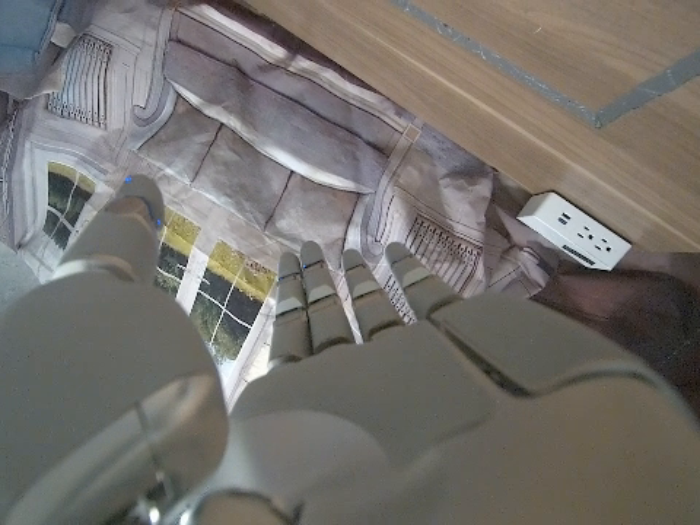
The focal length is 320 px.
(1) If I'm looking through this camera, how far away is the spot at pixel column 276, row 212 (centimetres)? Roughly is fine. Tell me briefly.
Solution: The spot at pixel column 276, row 212 appears at a camera distance of 72 cm.
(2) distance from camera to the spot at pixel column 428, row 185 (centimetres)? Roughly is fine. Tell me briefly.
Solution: The distance between the lens and the spot at pixel column 428, row 185 is 67 cm.
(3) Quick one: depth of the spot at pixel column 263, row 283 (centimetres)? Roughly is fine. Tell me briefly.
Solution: Looking through the camera, the spot at pixel column 263, row 283 is about 67 cm away.
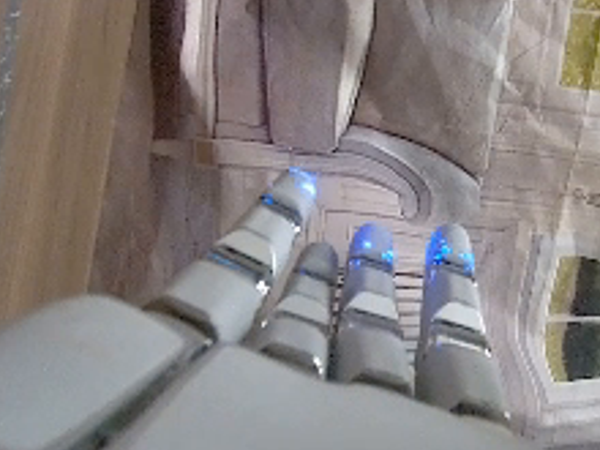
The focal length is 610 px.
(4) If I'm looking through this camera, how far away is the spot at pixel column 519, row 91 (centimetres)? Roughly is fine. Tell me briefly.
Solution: The spot at pixel column 519, row 91 appears at a camera distance of 64 cm.
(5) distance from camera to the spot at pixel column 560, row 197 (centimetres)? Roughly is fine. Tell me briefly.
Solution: The distance between the lens and the spot at pixel column 560, row 197 is 66 cm.
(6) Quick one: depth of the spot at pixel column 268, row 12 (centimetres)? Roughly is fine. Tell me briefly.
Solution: Looking through the camera, the spot at pixel column 268, row 12 is about 67 cm away.
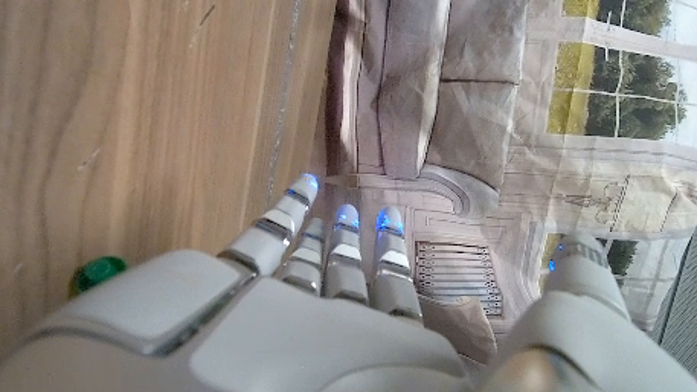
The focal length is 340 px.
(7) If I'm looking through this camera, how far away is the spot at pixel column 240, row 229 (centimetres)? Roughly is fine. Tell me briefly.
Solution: The spot at pixel column 240, row 229 appears at a camera distance of 35 cm.
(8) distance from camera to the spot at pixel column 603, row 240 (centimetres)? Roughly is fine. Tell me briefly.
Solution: The distance between the lens and the spot at pixel column 603, row 240 is 64 cm.
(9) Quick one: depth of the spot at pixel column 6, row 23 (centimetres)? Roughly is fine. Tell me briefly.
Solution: Looking through the camera, the spot at pixel column 6, row 23 is about 11 cm away.
